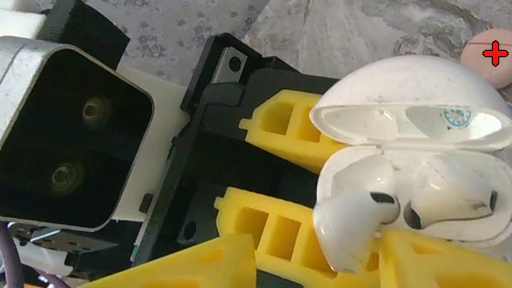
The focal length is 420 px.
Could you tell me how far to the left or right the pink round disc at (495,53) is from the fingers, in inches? 5.4 inches to the right
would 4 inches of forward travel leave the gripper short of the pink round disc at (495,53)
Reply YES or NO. YES
